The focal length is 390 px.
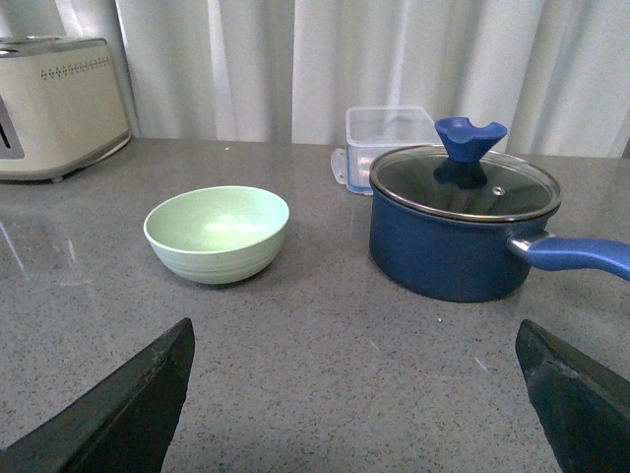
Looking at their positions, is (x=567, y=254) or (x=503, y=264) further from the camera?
(x=503, y=264)

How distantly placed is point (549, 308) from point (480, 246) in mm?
96

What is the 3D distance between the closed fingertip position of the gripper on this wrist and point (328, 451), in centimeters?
16.0

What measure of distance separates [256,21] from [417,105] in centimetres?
30.3

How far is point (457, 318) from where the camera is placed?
322mm

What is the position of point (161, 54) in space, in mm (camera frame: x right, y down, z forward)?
(-268, -326, 679)

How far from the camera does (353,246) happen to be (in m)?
0.42

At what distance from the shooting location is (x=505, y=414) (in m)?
0.25

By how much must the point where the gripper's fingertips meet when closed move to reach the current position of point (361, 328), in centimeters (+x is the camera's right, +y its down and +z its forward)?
(2.9, 4.7, 21.3)

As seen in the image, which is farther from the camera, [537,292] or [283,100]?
[283,100]

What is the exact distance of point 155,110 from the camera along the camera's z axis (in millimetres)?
739

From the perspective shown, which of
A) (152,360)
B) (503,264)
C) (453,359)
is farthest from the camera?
(503,264)

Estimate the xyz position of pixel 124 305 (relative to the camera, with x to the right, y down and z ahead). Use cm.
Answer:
(-16.5, 5.6, 33.7)

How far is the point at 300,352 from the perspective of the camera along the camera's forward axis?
292 millimetres

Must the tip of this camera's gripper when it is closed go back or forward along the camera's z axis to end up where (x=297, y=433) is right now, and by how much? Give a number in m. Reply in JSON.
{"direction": "forward", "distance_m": 0.135}

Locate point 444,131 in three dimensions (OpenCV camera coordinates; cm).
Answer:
(11.1, -9.4, 33.5)

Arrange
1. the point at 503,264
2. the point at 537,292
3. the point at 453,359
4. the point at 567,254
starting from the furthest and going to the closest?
the point at 537,292 > the point at 503,264 > the point at 453,359 > the point at 567,254

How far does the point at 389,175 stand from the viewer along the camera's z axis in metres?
0.35

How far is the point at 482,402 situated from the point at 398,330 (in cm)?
8.0

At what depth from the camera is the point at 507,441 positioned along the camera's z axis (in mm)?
230

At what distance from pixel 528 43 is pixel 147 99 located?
0.66 meters

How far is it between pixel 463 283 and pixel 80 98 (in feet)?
1.99

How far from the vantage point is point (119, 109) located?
704 mm

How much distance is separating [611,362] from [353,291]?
200mm

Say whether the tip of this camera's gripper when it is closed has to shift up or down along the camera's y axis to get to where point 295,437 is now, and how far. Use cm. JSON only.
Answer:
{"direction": "down", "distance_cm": 9.5}

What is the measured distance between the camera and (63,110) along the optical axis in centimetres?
55.7

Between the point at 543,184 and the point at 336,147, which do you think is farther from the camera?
the point at 336,147
